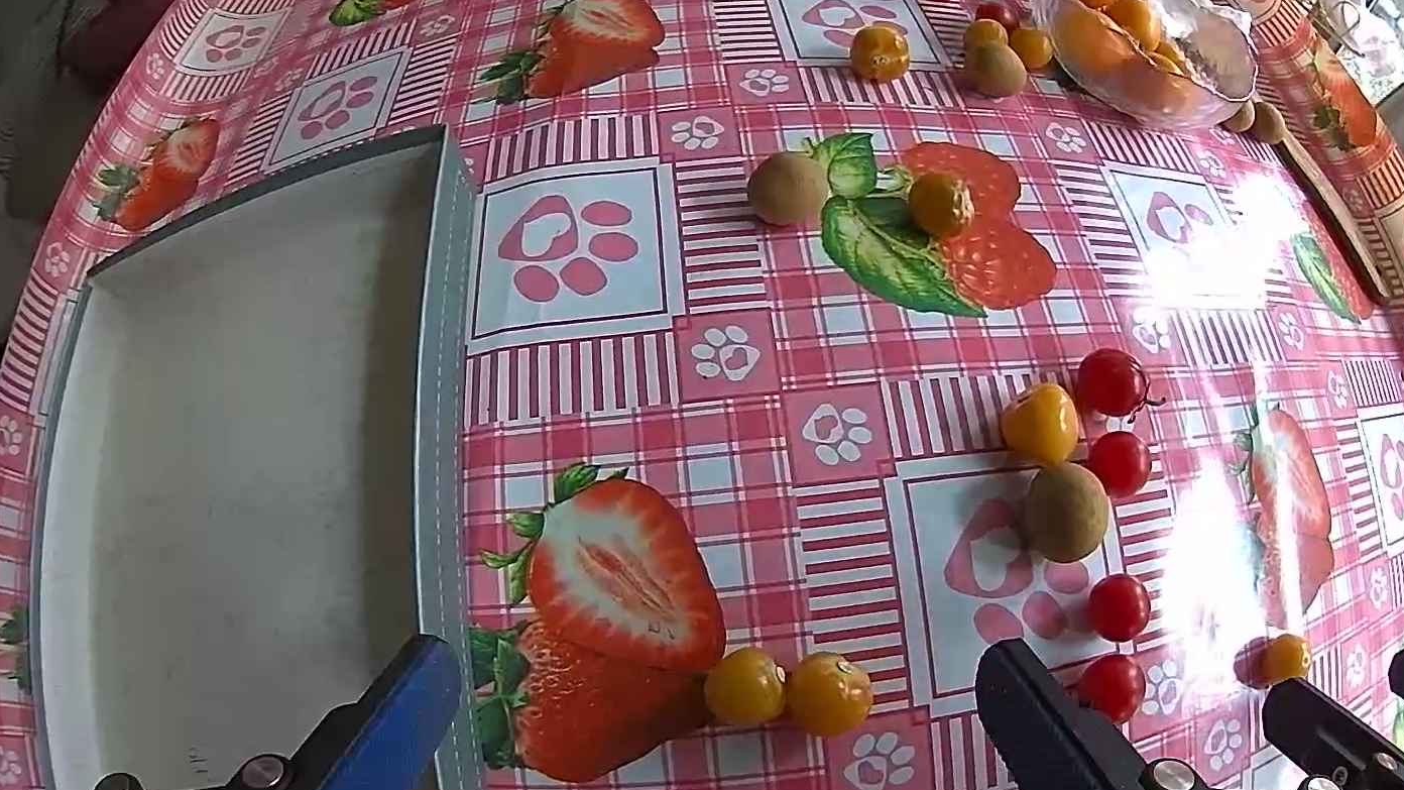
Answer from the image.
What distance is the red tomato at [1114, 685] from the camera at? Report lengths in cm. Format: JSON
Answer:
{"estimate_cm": 13.8}
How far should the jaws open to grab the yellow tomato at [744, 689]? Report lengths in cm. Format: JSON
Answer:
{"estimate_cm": 2.0}
